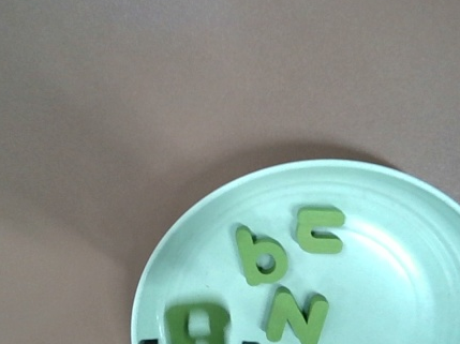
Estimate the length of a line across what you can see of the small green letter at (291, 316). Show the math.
Physical span ≈ 2.8 cm
Edge pixels: (270, 312), (323, 324)
Span in pixels = √((323 - 270)² + (324 - 312)²) = 54 px
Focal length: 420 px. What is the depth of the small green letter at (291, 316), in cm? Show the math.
Depth = focal length × physical span / span in pixels = 420 × 2.8 / 54 = 21.8 cm
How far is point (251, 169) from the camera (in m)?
0.217
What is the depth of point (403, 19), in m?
0.192
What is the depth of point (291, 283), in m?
0.224
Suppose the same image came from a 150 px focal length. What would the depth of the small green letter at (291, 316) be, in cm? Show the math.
Depth = focal length × physical span / span in pixels = 150 × 2.8 / 54 = 7.8 cm
